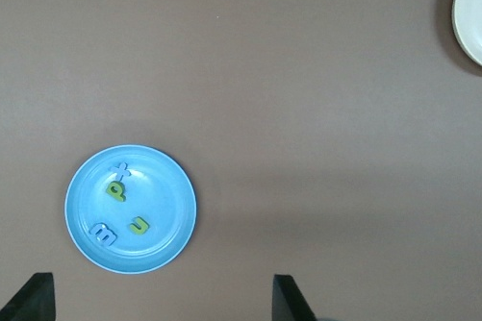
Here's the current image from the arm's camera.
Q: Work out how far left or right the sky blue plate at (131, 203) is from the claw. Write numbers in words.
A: left by eight centimetres
